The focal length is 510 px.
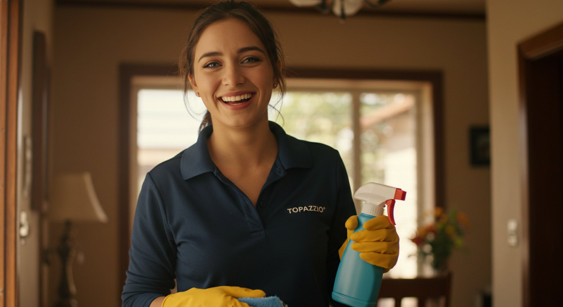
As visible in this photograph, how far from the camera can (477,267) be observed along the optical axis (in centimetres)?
445

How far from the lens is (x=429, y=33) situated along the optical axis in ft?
14.9

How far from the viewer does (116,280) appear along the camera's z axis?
4023mm

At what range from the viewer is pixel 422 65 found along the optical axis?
453 centimetres

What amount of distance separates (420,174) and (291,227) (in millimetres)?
3778

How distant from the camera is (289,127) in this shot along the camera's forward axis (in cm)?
451

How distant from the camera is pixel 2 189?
1.83m

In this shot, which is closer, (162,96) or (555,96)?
(555,96)

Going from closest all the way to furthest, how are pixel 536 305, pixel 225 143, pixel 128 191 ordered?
1. pixel 225 143
2. pixel 536 305
3. pixel 128 191

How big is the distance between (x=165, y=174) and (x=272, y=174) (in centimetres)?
24

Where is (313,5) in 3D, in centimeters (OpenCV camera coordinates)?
(19, -87, 302)

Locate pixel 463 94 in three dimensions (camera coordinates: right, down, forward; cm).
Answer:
(161, -52, 456)

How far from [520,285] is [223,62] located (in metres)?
2.25

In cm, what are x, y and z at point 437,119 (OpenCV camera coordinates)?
(136, -30, 448)

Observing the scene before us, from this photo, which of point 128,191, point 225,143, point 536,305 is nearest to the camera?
point 225,143

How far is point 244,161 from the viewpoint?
46.3 inches

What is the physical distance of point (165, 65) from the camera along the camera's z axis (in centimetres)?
417

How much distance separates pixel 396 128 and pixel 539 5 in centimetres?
221

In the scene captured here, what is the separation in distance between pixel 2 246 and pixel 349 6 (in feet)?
7.10

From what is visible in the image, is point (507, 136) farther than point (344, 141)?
No

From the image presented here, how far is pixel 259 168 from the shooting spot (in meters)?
1.18

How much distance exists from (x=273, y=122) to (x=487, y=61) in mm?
3911

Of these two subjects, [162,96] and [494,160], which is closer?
[494,160]
